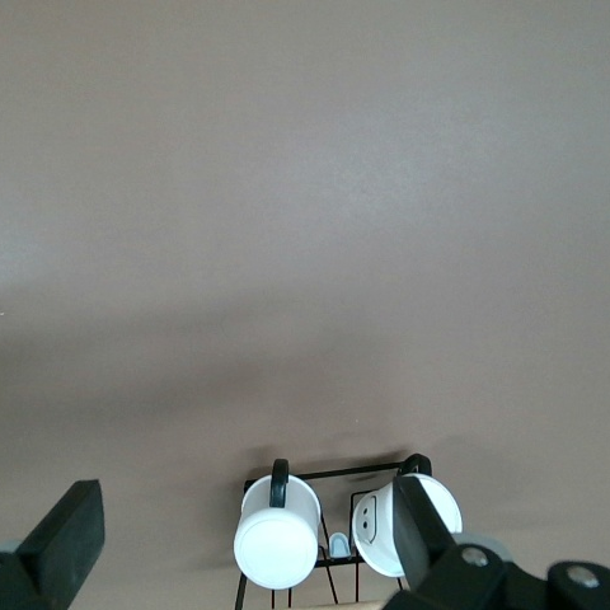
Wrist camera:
To bring the fingertips to the cup at (x=276, y=533), the gripper must move 0.009 m to the right, 0.206 m down and 0.310 m forward.
